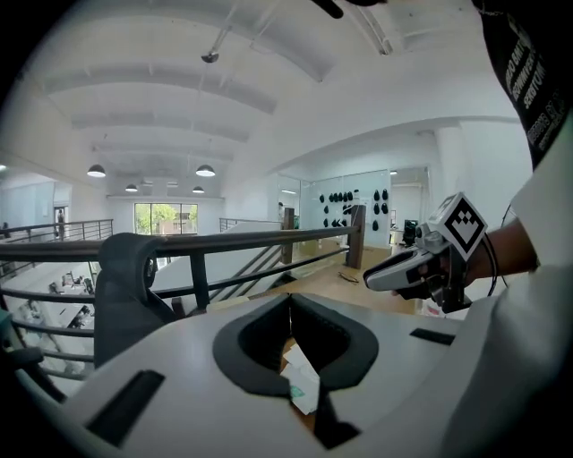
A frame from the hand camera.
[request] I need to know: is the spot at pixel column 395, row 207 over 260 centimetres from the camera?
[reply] yep
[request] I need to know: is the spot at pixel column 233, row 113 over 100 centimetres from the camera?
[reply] yep
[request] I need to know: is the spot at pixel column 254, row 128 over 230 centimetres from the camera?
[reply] yep
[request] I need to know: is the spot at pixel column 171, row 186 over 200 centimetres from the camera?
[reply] yep
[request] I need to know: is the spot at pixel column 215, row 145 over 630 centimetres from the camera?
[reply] nope
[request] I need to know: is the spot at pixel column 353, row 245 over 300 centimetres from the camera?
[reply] nope
